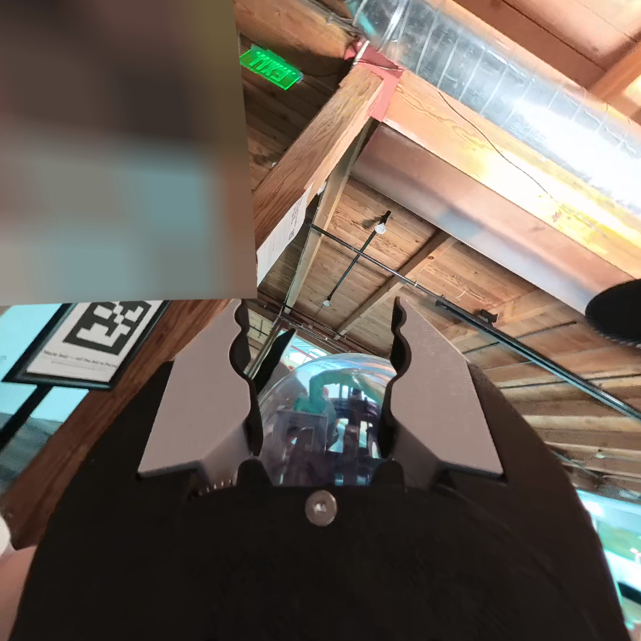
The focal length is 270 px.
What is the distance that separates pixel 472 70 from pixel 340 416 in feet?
5.459

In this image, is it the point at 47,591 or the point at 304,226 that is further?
the point at 304,226

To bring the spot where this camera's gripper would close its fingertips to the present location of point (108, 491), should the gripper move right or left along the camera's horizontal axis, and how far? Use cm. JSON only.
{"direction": "left", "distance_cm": 4.4}

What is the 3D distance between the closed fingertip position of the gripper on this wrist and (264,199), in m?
1.050

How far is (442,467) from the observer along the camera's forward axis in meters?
0.061

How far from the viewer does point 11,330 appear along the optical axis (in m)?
2.405

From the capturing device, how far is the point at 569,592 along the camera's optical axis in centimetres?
4.3

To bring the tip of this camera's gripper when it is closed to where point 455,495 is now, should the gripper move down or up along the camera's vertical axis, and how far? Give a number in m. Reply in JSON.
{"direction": "down", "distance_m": 0.050}

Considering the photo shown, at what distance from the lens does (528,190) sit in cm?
168.8

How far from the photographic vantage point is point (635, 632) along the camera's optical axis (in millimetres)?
1829

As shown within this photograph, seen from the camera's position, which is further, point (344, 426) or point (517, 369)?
point (517, 369)

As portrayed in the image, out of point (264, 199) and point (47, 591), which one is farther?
point (264, 199)

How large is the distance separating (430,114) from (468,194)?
518 mm

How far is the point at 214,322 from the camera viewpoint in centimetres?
10.7

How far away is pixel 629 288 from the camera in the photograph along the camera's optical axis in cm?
89.6

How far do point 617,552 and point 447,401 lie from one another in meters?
7.592

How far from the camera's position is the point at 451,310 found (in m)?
3.206

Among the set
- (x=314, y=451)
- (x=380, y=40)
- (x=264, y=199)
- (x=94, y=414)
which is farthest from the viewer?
(x=380, y=40)

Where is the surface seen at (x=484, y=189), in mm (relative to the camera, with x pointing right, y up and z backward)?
(1074, 857, -1763)

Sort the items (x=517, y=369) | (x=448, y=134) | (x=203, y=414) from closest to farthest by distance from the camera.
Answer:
(x=203, y=414), (x=448, y=134), (x=517, y=369)

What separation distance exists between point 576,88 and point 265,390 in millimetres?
1814

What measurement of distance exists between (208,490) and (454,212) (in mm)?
1888

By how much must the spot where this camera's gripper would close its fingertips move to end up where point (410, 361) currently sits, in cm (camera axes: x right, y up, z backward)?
(3.0, -2.8, 6.4)

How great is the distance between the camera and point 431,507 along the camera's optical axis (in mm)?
50

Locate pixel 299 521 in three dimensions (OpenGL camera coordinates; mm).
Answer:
(-4, -36, -48)

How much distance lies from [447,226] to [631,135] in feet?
2.563

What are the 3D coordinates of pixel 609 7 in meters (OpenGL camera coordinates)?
(1.459, 1.581, -1.360)
